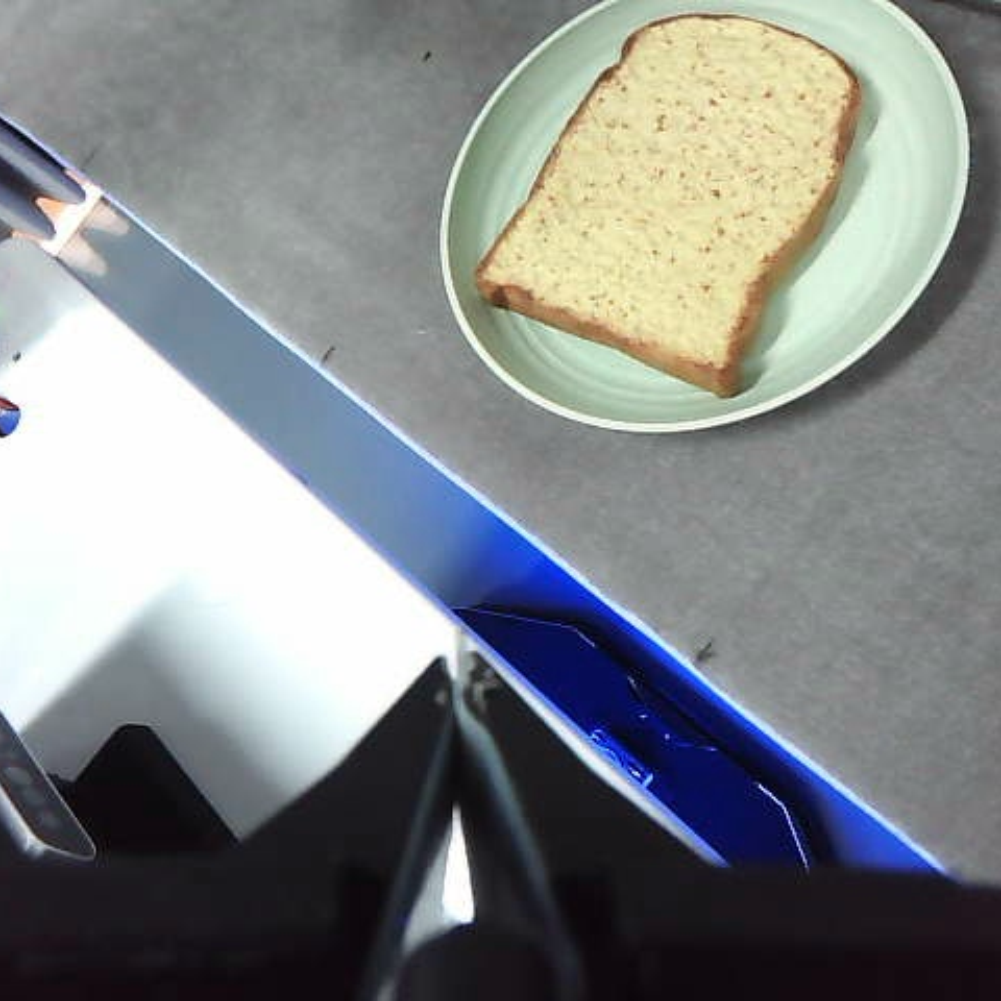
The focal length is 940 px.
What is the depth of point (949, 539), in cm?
31.2
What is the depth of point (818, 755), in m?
0.31
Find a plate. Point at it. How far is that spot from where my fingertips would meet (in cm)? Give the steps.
Where the fingertips would meet: at (460, 678), depth ≈ 13.4 cm
Plate: at (914, 232), depth ≈ 33.4 cm
Forward = object depth − fingertip depth = 33.4 − 13.4 = 20.0 cm
Right of the fingertips ≈ 16.0 cm
Down from the fingertips ≈ -12.0 cm
Distance = √(forward² + right² + down²) = √(20.0² + 16.0² + (-12.0)²) = 28.3 cm
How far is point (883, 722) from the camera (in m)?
0.31
